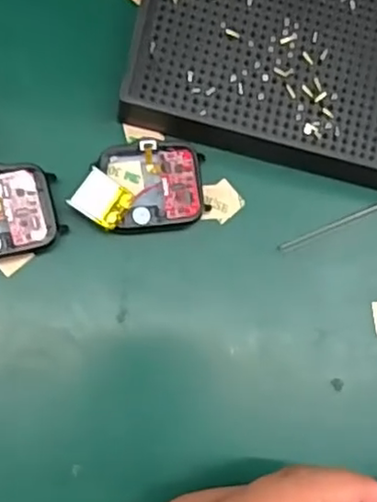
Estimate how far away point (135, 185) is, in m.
0.268
